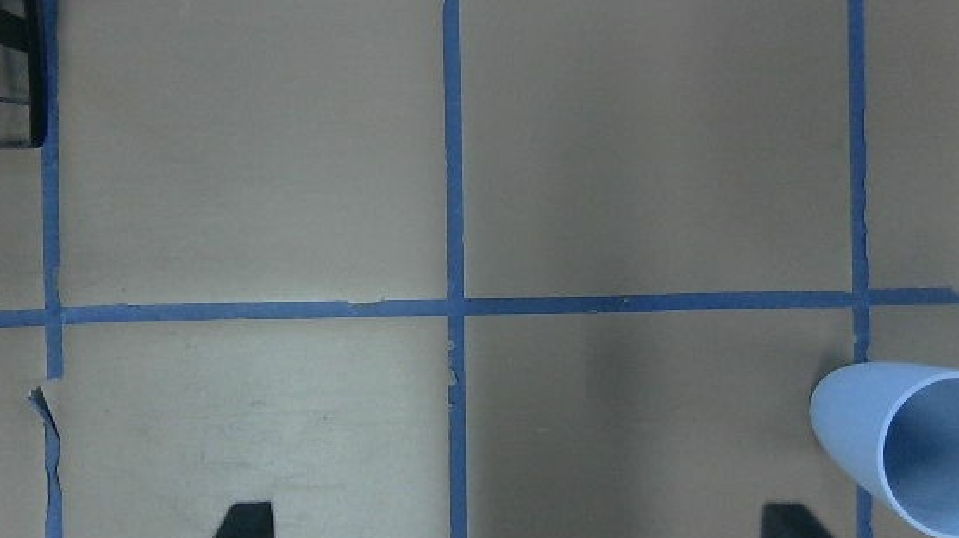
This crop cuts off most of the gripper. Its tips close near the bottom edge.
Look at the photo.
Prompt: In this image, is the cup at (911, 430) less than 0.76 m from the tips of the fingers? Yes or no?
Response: Yes

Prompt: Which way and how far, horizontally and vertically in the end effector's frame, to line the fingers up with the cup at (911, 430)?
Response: Right 0.257 m and down 0.088 m

